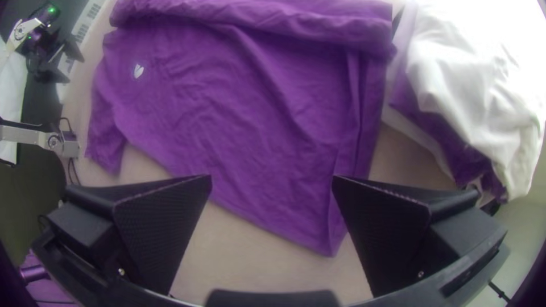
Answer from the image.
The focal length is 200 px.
Measured from the camera, the spot at [331, 137] is 23.7 cm away.
In camera coordinates, the spot at [216, 63] has a depth of 27.4 cm.
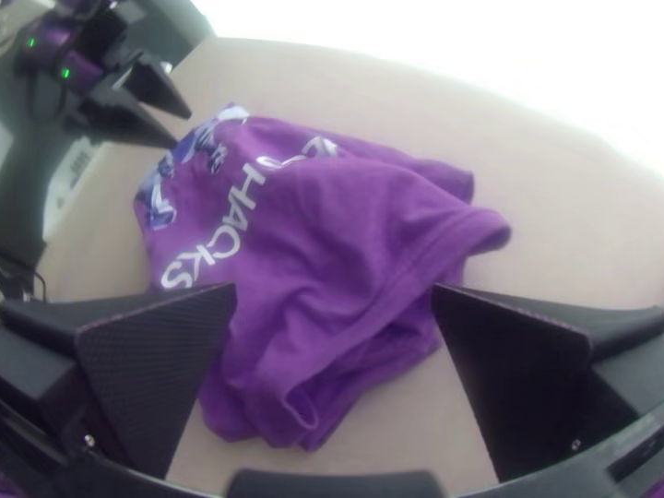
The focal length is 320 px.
Measured from the camera, the spot at [161, 144] is 23.9 cm away.
In camera coordinates, the spot at [551, 169] has a depth of 19.3 cm.
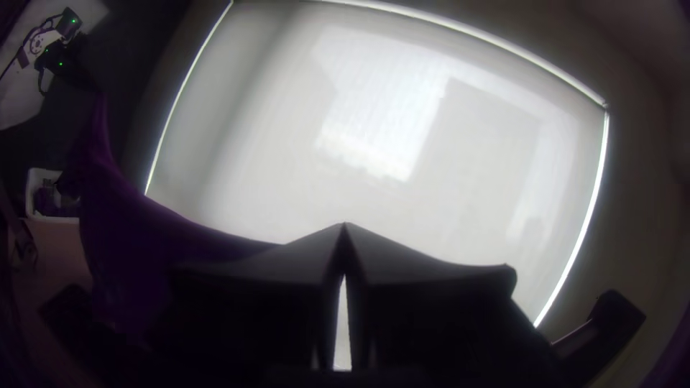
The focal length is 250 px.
Measured from the camera, the spot at [316, 134] is 81.3 cm away.
In camera coordinates, the spot at [361, 47] has a depth of 81.2 cm.
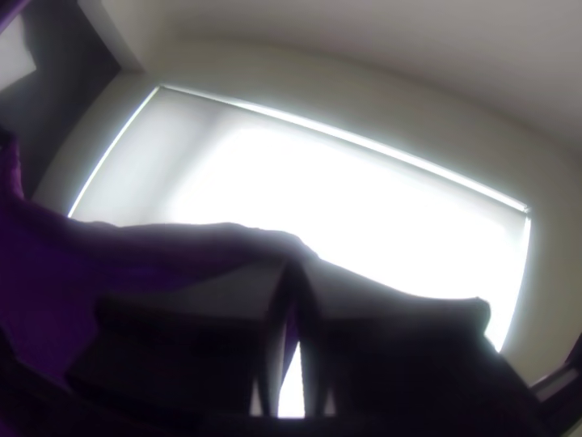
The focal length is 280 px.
Measured from the camera, the spot at [88, 140] is 129.4 cm away.
In camera coordinates, the spot at [117, 121] has a depth of 128.7 cm.
